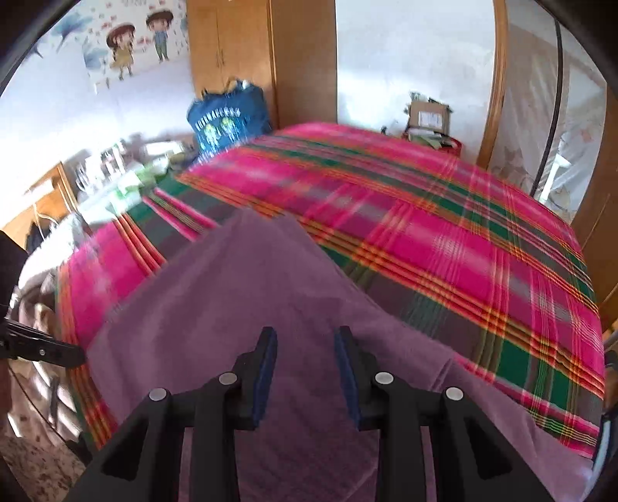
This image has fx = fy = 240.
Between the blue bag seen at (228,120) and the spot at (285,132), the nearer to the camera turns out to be the spot at (285,132).
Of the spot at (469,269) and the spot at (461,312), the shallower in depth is the spot at (461,312).
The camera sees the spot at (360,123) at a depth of 1.29 m.
